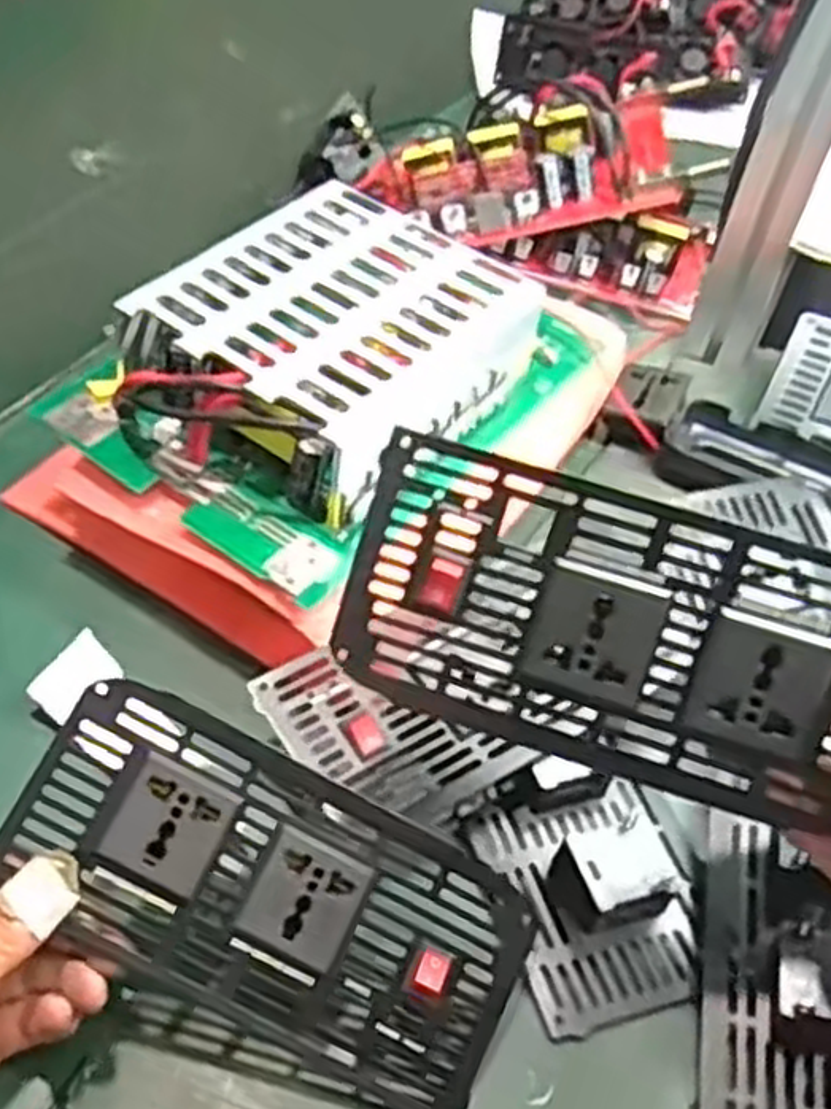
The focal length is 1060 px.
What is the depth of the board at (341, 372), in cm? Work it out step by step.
Opposite edges: (192, 532), (497, 259)
Real size ≈ 20.5 cm
Size in pixels = sqrt((497 - 192)^2 + (532 - 259)^2) = 409 px
Distance from the camera = focal length * real size / size in pixels = 1060 * 20.5 / 409 = 53.1 cm
